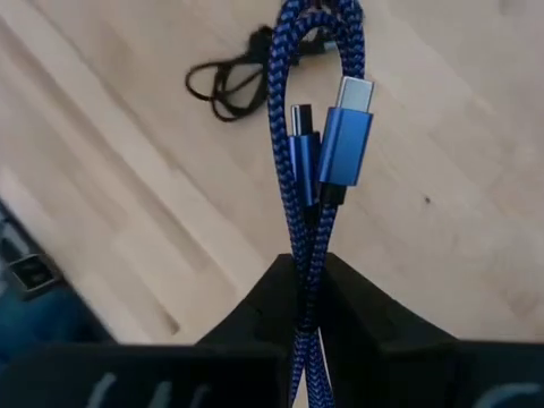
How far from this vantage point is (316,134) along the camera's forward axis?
0.302 feet

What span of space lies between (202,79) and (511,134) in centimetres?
26.6

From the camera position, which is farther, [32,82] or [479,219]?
[32,82]

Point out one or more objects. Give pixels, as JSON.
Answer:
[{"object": "blue cable", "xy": [311, 136]}]

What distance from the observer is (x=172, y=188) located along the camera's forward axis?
38.2cm

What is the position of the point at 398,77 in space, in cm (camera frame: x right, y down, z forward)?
(10.2, -10.2, 29.7)

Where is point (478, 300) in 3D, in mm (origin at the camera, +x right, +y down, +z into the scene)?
(174, 82, 309)

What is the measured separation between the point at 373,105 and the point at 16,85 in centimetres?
40.6

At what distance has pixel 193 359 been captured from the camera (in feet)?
0.114

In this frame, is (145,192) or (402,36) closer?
(402,36)

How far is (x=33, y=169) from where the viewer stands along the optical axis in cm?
43.9

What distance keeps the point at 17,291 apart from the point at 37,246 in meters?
0.065

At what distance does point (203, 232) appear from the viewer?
38.1cm

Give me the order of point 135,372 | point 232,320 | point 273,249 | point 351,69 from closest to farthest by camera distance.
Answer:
1. point 135,372
2. point 232,320
3. point 351,69
4. point 273,249

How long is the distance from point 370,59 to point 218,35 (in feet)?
0.457

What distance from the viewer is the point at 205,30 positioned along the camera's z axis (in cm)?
33.8

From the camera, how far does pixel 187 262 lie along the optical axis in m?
0.395

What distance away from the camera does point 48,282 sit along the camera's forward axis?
0.436 metres
